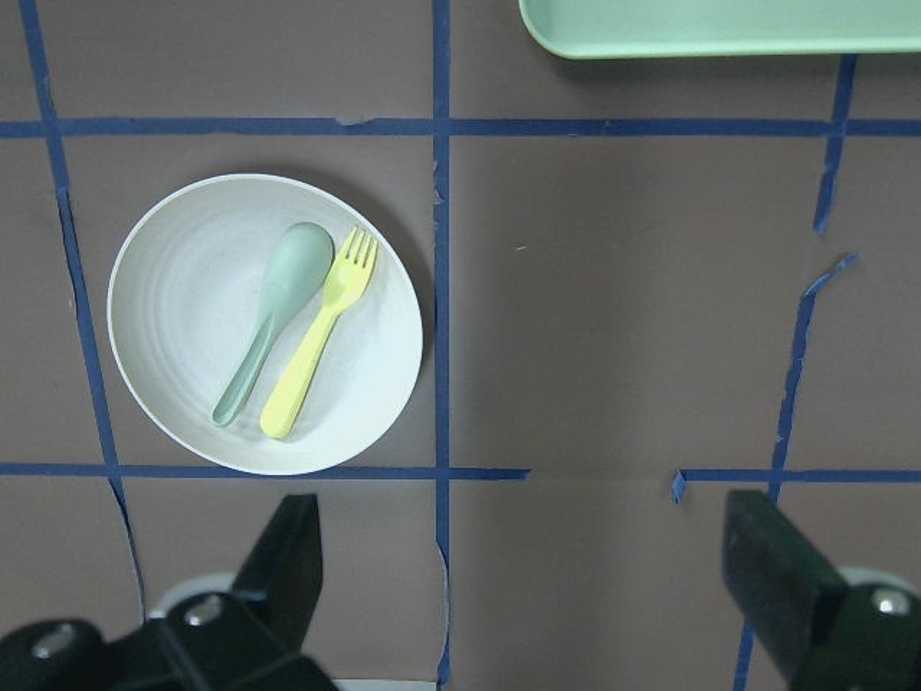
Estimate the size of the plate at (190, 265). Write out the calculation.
True size ≈ 19.5 cm
Edges: (108, 324), (420, 324)
Size in the image = 420 - 108 = 312 px
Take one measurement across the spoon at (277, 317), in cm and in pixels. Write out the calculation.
True size ≈ 13.3 cm
Edges: (242, 405), (315, 223)
Size in the image = √((315 - 242)² + (405 - 223)²) = 196 px
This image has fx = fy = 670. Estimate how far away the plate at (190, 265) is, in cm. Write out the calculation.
Depth = focal length × true size / size in the image = 670 × 19.5 / 312 = 41.9 cm
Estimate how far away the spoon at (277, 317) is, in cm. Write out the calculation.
Depth = focal length × true size / size in the image = 670 × 13.3 / 196 = 45.5 cm
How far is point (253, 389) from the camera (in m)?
0.461
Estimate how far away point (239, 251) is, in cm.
43.2
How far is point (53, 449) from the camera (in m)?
0.482
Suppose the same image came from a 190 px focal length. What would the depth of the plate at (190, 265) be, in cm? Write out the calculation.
Depth = focal length × true size / size in the image = 190 × 19.5 / 312 = 11.9 cm
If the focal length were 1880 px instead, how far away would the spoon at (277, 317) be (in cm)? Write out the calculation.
Depth = focal length × true size / size in the image = 1880 × 13.3 / 196 = 127.6 cm
